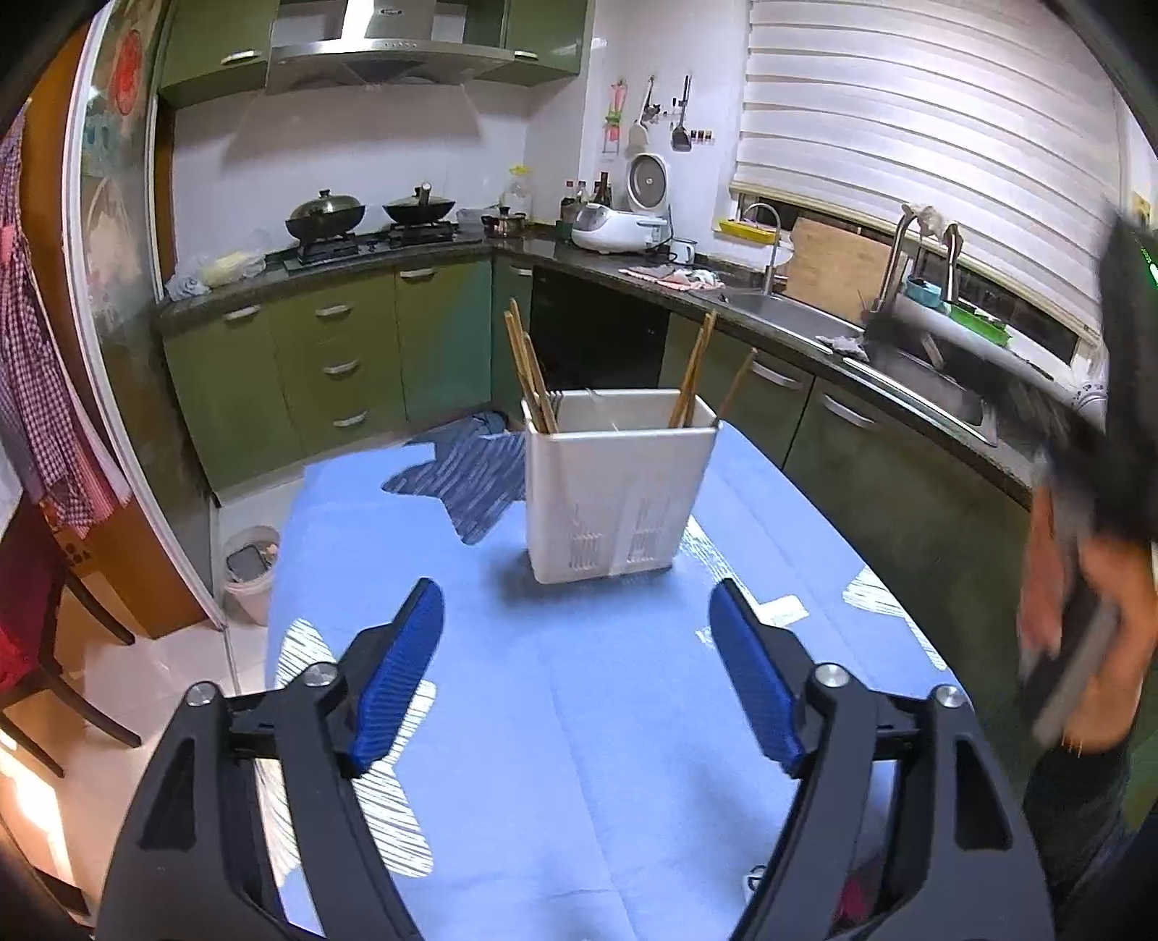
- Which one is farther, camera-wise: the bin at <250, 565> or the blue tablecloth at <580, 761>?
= bin
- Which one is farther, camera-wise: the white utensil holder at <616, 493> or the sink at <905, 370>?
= sink
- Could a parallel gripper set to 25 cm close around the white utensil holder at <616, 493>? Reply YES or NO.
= YES
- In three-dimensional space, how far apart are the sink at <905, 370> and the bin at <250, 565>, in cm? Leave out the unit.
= 179.1
